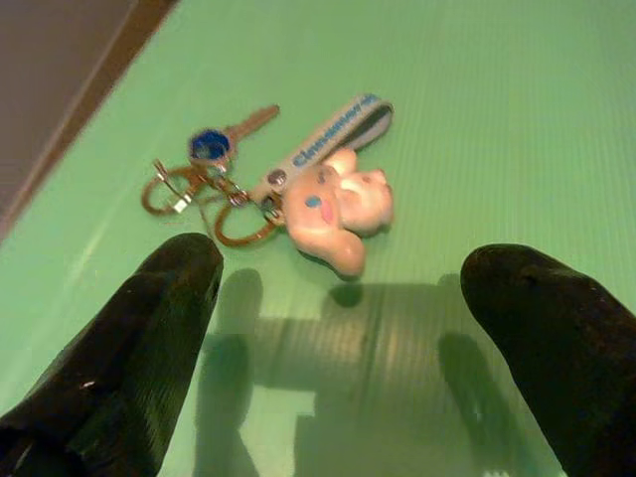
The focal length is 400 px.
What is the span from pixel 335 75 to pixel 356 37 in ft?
0.092

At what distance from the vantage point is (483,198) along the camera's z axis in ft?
0.459

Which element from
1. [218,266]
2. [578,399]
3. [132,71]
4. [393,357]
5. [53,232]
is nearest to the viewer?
[578,399]

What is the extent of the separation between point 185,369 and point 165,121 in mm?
126

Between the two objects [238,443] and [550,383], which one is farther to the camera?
[238,443]

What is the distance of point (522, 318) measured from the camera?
0.080 m

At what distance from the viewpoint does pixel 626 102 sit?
0.155 meters

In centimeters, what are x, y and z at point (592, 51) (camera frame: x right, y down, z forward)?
(11.7, -7.9, 17.1)

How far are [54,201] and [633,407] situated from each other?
18.3 cm

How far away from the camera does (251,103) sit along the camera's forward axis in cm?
17.2

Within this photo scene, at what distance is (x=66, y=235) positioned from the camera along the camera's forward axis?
147 millimetres

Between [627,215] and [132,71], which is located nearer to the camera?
[627,215]

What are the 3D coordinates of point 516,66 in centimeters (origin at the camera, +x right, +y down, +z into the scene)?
(8.5, -7.3, 17.1)

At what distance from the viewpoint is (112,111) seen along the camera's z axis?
0.179 m

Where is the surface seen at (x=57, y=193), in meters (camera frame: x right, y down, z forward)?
(-0.104, -0.017, 0.158)

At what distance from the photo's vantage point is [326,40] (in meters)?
0.190

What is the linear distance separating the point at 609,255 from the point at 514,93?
0.075 meters

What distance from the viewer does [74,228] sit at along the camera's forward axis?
0.149 metres

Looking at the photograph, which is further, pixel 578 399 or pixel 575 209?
pixel 575 209

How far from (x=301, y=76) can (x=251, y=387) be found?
13.1 centimetres

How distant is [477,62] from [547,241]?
90mm

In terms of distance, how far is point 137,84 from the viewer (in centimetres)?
18.6

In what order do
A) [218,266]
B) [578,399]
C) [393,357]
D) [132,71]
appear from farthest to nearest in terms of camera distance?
[132,71], [393,357], [218,266], [578,399]
